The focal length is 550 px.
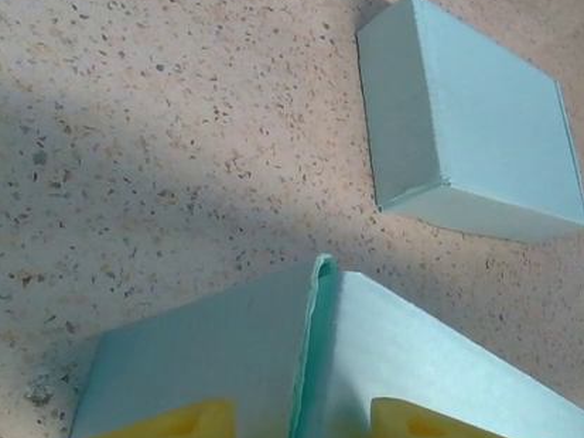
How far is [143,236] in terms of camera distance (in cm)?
19.0

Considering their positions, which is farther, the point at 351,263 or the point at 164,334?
the point at 351,263

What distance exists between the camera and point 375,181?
0.909 ft

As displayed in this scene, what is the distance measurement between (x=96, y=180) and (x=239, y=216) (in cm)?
5.7

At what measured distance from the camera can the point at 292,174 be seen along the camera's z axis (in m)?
0.243

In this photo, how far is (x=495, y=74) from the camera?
30.6 centimetres

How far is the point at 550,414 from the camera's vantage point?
5.19 inches

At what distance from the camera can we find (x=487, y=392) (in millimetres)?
118

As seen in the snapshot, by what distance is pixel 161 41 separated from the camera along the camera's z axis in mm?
218

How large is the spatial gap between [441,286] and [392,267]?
40 millimetres

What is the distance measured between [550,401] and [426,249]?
160 mm

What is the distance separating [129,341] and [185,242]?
56 millimetres

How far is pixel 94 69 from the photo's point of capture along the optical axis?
195 mm

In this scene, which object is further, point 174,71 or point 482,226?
point 482,226

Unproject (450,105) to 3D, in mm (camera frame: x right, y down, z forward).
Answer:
(76, -55, 266)

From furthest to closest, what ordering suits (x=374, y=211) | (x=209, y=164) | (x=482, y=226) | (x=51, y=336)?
1. (x=482, y=226)
2. (x=374, y=211)
3. (x=209, y=164)
4. (x=51, y=336)

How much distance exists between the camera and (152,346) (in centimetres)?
13.7

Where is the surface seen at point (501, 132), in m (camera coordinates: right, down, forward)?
(0.112, -0.046, 0.293)

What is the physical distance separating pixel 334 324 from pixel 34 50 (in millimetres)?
148

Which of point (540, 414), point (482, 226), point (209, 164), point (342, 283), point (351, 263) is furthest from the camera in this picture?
point (482, 226)

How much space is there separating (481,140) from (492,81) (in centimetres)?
4.8

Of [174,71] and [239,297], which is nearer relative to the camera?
[239,297]

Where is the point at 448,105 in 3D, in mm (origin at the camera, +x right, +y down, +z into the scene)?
(76, -55, 265)
